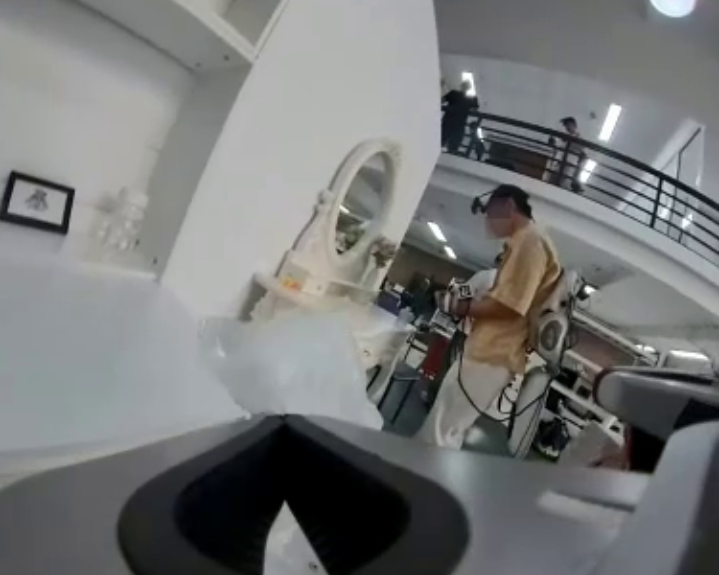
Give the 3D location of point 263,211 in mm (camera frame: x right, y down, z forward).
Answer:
(-338, -277, 978)

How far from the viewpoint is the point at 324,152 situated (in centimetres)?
111.6

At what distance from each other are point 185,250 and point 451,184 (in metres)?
4.063

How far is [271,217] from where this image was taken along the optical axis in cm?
102.5

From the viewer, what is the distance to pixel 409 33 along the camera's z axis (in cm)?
124.1

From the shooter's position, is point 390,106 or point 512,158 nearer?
point 390,106

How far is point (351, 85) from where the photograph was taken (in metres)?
1.059

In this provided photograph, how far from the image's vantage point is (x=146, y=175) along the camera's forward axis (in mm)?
569

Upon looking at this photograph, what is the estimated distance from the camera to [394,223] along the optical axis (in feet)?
6.741

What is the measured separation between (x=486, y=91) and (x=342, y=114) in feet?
16.800

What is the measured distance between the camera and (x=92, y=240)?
1.520ft

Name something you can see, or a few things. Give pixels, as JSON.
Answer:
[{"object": "crumpled wrap", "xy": [294, 361]}]

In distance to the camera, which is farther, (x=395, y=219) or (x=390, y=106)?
(x=395, y=219)

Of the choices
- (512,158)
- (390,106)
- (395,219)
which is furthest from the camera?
(512,158)

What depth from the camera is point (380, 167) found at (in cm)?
153.5

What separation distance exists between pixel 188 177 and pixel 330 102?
74.9 centimetres

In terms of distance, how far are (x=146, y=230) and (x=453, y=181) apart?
13.943 ft

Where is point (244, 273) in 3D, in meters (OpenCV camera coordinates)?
(-0.434, -0.054, 1.036)
